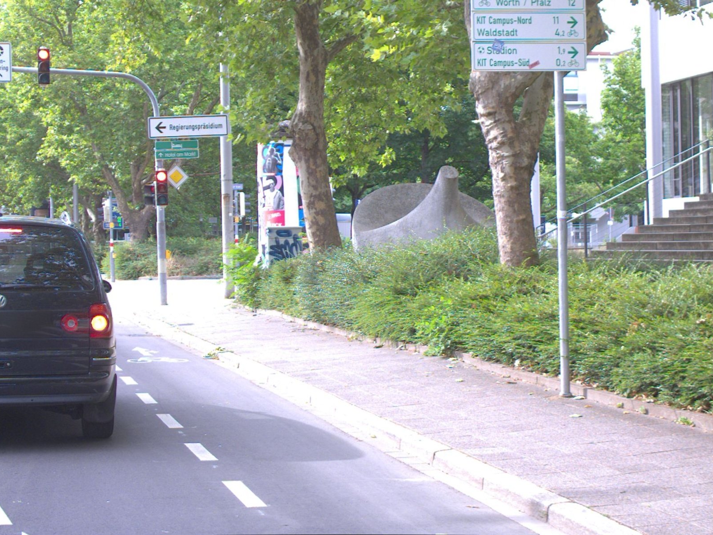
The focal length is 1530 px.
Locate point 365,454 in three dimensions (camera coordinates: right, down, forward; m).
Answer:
(0.06, 1.36, 11.15)

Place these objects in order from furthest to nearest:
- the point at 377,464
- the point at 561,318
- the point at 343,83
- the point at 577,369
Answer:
1. the point at 343,83
2. the point at 561,318
3. the point at 577,369
4. the point at 377,464

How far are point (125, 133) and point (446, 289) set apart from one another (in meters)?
43.9

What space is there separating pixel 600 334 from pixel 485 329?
2.47m

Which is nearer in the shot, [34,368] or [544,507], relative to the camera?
[544,507]

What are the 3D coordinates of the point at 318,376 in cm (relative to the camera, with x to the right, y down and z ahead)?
(-40, 115, 1613)

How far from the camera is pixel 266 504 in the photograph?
29.6ft

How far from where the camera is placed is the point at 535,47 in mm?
12867

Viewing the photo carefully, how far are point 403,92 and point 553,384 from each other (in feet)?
56.8

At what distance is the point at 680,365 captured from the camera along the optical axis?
457 inches

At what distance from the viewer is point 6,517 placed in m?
8.48

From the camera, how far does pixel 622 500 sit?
8.60 metres

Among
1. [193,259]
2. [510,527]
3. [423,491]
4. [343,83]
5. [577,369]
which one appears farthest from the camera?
[193,259]

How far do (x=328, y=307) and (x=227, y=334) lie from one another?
1646 millimetres

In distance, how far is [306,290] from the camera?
24.0 meters

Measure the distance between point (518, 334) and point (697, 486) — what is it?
6098 millimetres

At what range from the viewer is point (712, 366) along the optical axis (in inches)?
436

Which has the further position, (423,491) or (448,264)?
(448,264)

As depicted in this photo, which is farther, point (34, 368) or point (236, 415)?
point (236, 415)

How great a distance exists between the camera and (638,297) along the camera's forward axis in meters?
13.2

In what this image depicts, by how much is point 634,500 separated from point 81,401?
13.7ft

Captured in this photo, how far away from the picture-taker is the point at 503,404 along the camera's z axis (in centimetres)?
1312

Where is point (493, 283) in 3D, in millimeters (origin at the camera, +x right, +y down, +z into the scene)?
(1487, 169, 16607)
